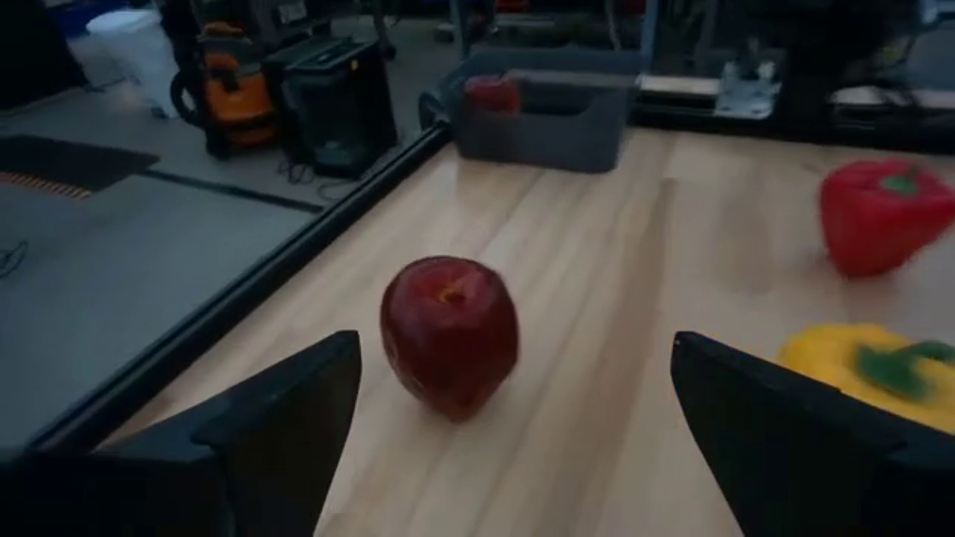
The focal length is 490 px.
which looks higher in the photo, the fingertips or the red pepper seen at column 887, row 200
The red pepper seen at column 887, row 200 is higher in the photo.
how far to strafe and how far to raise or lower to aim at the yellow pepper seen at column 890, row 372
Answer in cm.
Shift 14.6 cm right and 4.3 cm down.
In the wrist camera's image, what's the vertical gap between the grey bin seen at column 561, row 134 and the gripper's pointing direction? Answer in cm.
Should be 2.2 cm up.
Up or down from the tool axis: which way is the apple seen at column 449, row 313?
Shift down.
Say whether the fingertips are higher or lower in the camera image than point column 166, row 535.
The fingertips are higher in the camera image.
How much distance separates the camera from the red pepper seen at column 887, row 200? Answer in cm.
Looks like 29.3 cm.
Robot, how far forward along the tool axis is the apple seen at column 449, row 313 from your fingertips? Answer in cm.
Roughly 10.7 cm.
